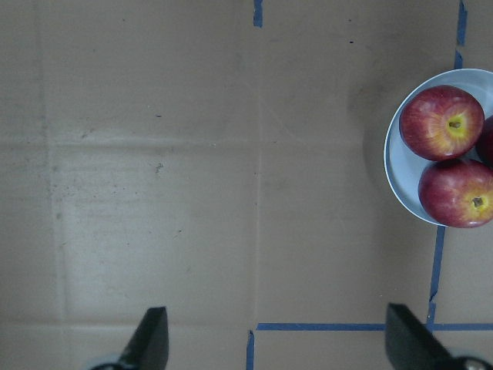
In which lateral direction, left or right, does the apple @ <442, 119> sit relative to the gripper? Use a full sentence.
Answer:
The lateral correction needed for the apple @ <442, 119> is to the right.
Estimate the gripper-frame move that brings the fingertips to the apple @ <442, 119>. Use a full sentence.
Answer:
It's 18.0 centimeters to the right, 10.3 centimeters up and 21.0 centimeters forward in the gripper's frame.
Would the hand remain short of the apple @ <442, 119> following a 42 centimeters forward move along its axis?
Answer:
no
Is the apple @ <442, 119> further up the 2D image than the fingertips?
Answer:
Yes.
